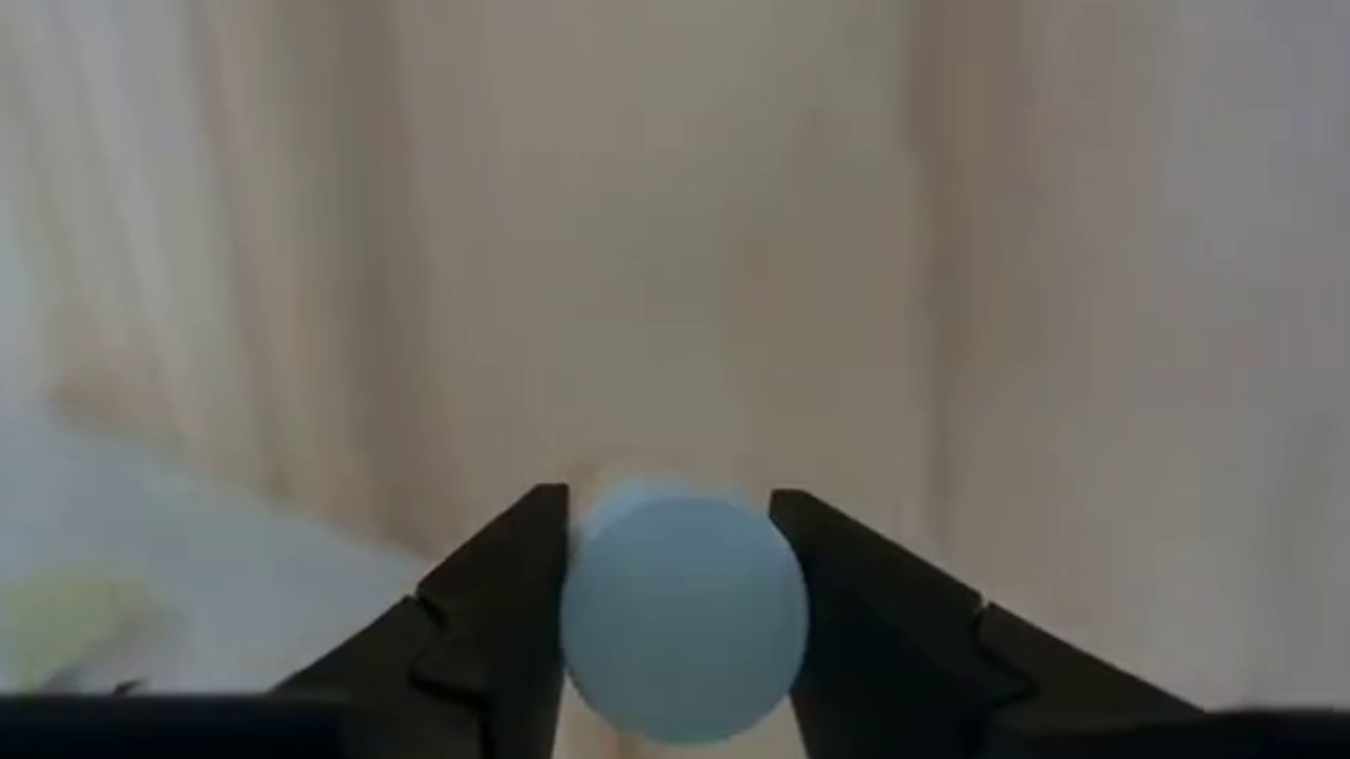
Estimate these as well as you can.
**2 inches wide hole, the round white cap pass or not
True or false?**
true

